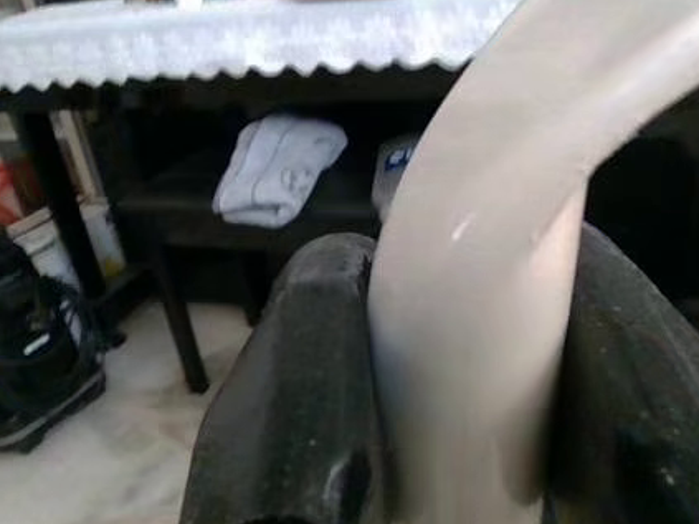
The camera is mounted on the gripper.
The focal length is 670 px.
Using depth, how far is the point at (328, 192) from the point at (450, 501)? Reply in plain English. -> 97.7 cm
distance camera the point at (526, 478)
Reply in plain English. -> Roughly 7.4 cm.
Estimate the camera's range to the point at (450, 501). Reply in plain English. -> 7.3 cm from the camera.
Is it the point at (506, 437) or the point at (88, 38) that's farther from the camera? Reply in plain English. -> The point at (88, 38), by depth.
